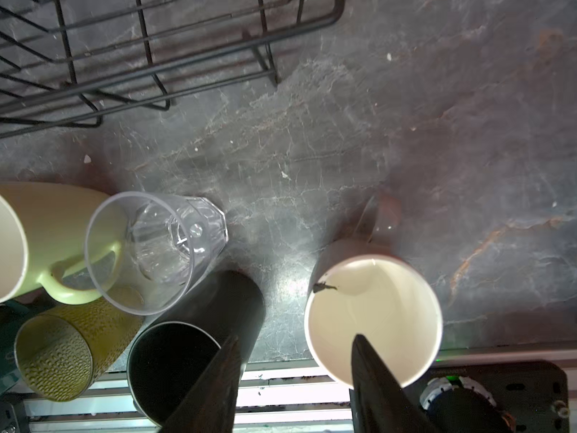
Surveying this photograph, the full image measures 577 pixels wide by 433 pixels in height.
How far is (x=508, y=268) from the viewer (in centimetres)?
22.7

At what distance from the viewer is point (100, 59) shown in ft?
0.830

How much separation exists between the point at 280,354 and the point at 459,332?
0.606 ft

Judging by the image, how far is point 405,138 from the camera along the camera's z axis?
0.226 metres

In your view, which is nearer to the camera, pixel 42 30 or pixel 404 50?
pixel 404 50

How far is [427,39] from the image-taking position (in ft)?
0.699

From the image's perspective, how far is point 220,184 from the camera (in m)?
0.254

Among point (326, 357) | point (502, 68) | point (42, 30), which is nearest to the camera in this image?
point (326, 357)

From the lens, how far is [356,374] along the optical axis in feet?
0.291

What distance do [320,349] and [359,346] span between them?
81mm

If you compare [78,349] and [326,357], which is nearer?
[326,357]

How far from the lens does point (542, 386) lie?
0.738 ft

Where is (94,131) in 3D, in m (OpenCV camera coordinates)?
(-0.209, -0.085, 0.264)

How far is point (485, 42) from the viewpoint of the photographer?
0.208 metres

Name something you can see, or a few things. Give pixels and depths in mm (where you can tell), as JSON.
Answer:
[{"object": "black mug", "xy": [176, 356], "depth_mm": 219}, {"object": "olive-brown glass", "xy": [56, 356]}, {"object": "dark stone-patterned worktop", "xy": [400, 131], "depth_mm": 226}, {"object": "clear glass", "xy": [153, 251]}, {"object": "grey mug", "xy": [370, 311]}]

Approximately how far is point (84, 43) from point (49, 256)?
8.23 inches

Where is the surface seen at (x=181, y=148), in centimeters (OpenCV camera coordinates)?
(-11.1, -6.7, 25.5)

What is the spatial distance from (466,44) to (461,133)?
0.072 m
